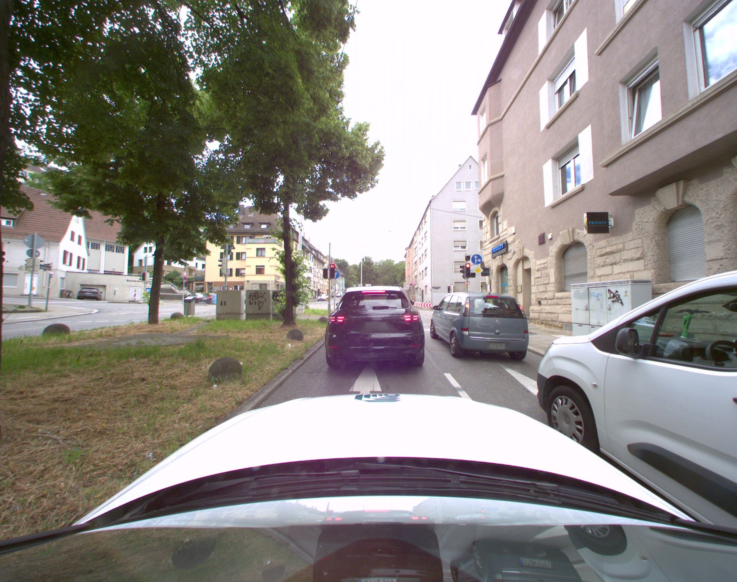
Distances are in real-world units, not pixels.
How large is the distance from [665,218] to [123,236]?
15208 mm

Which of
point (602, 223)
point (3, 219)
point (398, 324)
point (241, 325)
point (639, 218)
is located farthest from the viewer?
point (241, 325)

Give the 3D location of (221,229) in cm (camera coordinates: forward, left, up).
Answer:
(1007, 554, 216)

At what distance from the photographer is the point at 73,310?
57.7 feet

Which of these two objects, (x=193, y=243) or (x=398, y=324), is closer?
(x=398, y=324)

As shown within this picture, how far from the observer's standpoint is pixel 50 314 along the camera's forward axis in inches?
584

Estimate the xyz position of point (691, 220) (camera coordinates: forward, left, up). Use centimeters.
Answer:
(623, -717, 155)

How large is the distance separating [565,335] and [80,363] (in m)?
6.68

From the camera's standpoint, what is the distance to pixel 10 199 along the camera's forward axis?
250 cm

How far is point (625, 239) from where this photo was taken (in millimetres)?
7608

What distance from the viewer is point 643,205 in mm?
7091

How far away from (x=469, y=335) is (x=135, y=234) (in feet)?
34.7

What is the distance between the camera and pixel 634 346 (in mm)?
2089

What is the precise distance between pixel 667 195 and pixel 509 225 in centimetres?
818

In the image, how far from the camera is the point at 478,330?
621 cm

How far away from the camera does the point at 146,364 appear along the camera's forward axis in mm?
4649

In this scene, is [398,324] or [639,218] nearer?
[398,324]

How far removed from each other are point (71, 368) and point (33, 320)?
14.2 m

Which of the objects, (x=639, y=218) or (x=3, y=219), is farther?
(x=639, y=218)

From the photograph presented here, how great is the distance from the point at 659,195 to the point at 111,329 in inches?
628

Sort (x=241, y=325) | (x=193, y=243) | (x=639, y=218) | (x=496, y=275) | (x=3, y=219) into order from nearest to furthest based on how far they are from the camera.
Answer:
(x=3, y=219) → (x=639, y=218) → (x=193, y=243) → (x=241, y=325) → (x=496, y=275)

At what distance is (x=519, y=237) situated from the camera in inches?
528

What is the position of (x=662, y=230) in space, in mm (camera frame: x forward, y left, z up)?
(6803, -7116, 1432)
